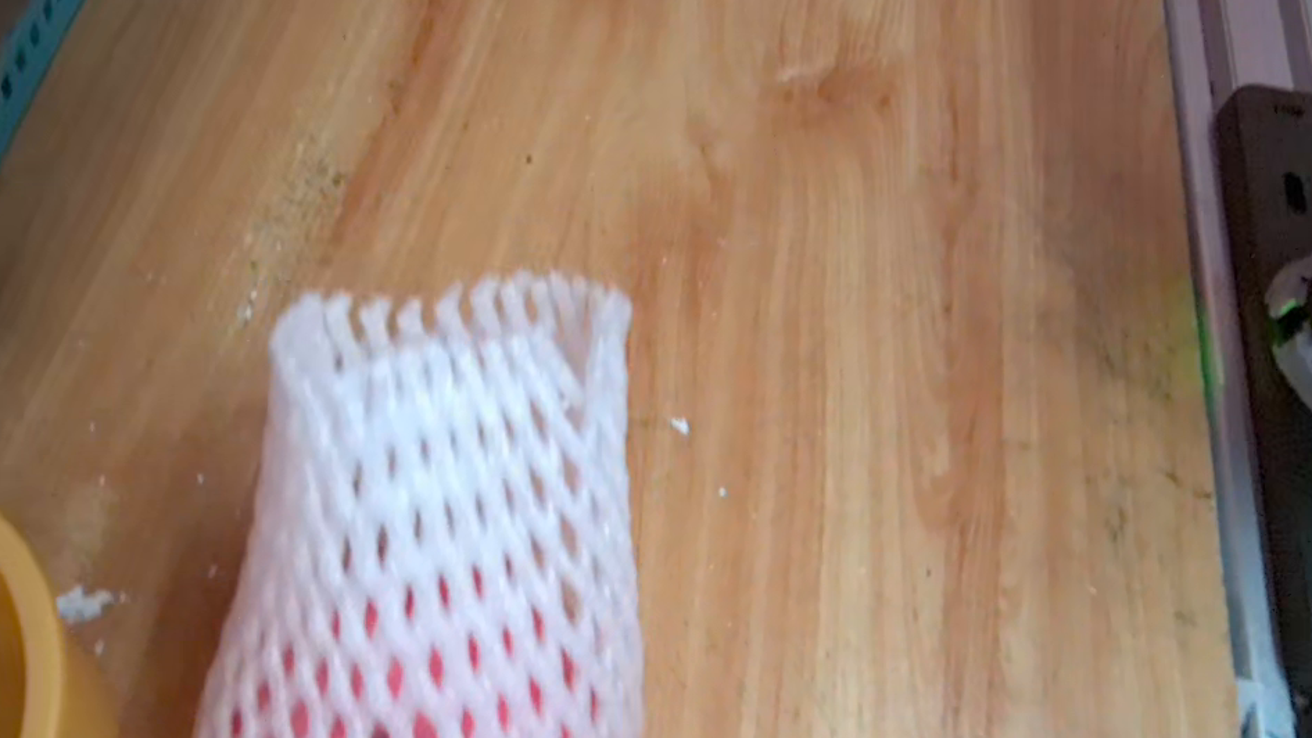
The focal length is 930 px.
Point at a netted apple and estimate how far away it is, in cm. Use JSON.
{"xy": [436, 705], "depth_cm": 13.7}
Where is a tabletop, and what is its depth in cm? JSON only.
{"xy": [836, 96], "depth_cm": 31.5}
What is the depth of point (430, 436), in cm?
13.9
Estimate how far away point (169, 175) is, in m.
0.292
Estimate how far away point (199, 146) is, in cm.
29.8
